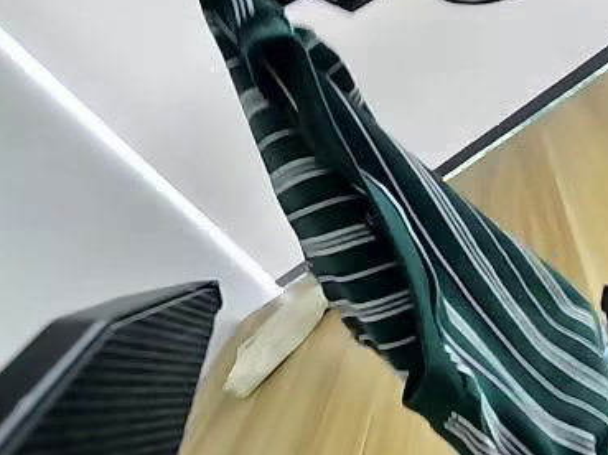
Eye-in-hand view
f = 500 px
which one is more distant the spot at (256,310) or the spot at (48,195)
My answer is the spot at (256,310).
What's the depth of the white wall seen at (32,139) in this frame? [cm]
Roughly 94.2 cm from the viewpoint.
I'd like the distance from the camera to the spot at (455,139). [cm]
The spot at (455,139) sits about 89.3 cm away.
How far off is the spot at (37,114) from whoever took this picture? [cm]
96.6 cm from the camera.
What's the distance to the spot at (18,238) from the camera position? [cm]
I'd say 85.8 cm.
How far is the spot at (165,404) from where the picture was taken? [cm]
Depth: 8.4 cm.
How much distance separates the camera from the spot at (134,112)? [cm]
It's about 100.8 cm away.
